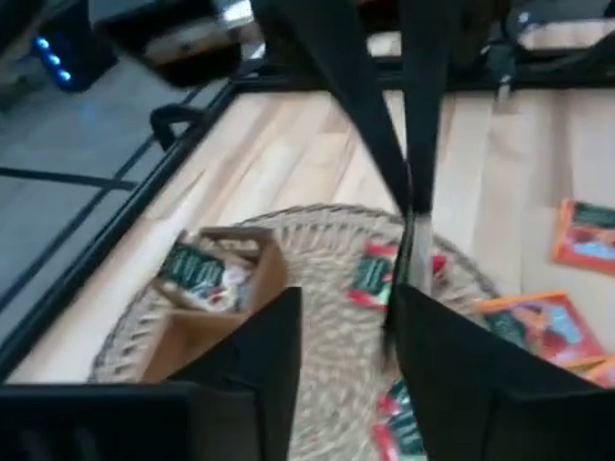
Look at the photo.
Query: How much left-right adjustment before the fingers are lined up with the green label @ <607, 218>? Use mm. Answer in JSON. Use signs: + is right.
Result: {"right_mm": 258}
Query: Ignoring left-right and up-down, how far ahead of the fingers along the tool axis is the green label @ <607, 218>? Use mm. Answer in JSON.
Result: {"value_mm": 262}
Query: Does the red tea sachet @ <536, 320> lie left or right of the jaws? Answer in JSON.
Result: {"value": "right"}
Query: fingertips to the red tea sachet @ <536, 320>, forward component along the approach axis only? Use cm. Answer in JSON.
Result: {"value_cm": 18.3}
